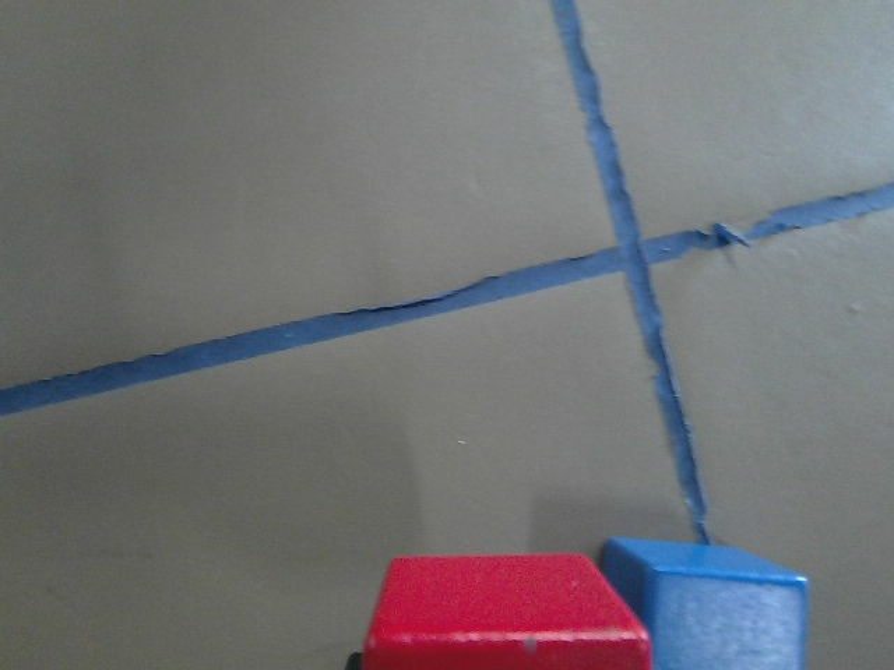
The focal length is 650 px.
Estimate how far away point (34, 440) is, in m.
0.24
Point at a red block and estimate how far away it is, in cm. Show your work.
Position in the image: (451, 613)
Endpoints: (376, 612), (630, 612)
Size in the image = 630 - 376 = 254 px
Physical size ~ 5.1 cm
Distance from the camera = focal length * physical size / size in the image = 650 * 5.1 / 254 = 13.1 cm
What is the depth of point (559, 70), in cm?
26.3
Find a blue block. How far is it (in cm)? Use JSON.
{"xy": [718, 607], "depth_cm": 18.7}
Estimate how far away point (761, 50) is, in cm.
26.9
